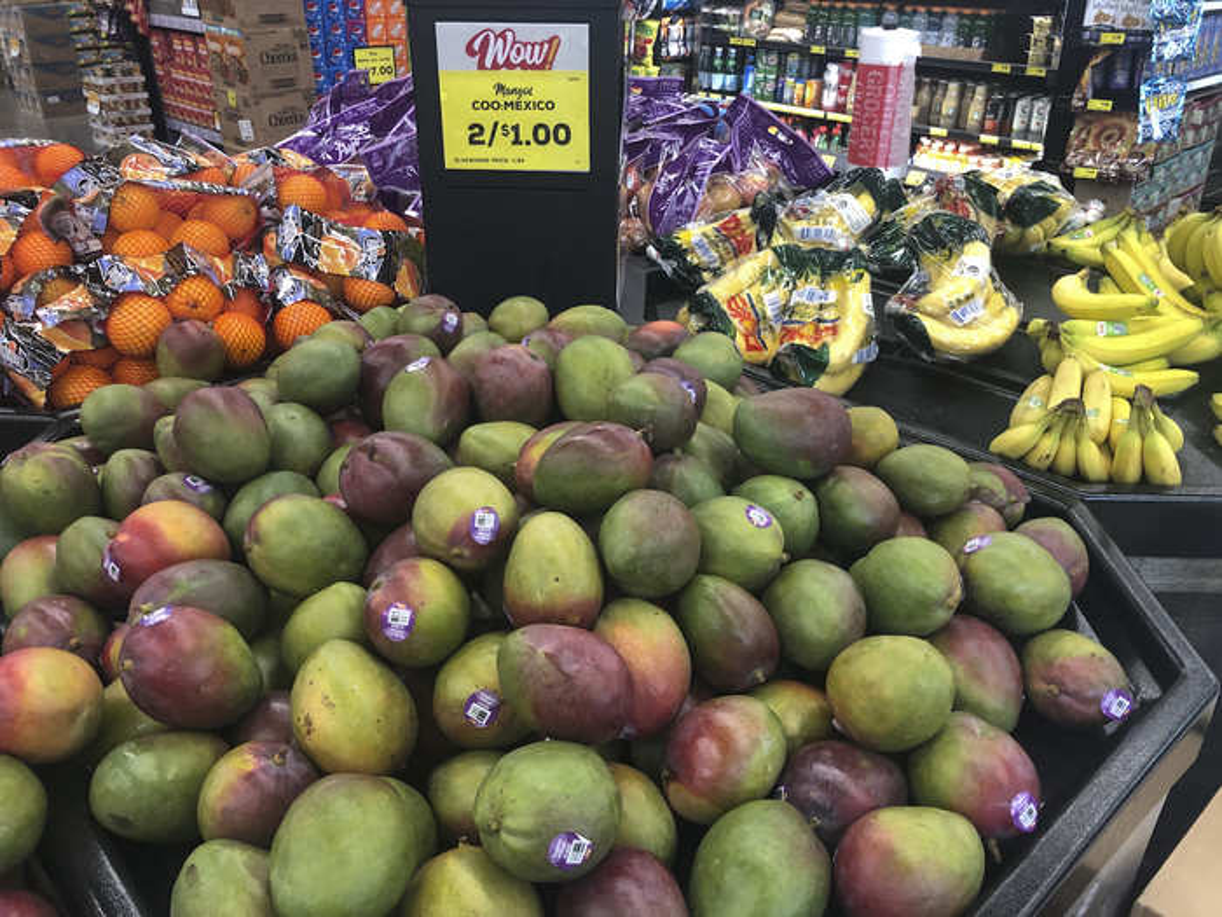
### Compare the mango at pixel (549,811) with the shelf price tag at pixel (515,96): which one is closer to the camera?
the mango

### the yellow banana at pixel (1097,404) further than 2.3ft from cam
Yes or no?
yes

### Which one is less deep in the scene, pixel (1189,586) or the bagged banana bundle at pixel (954,292)?
pixel (1189,586)

### pixel (112,496) or pixel (20,220) nearer to camera
pixel (112,496)

### Looking at this photo, what's the depth of pixel (475,287)? In feet, please.
5.5ft

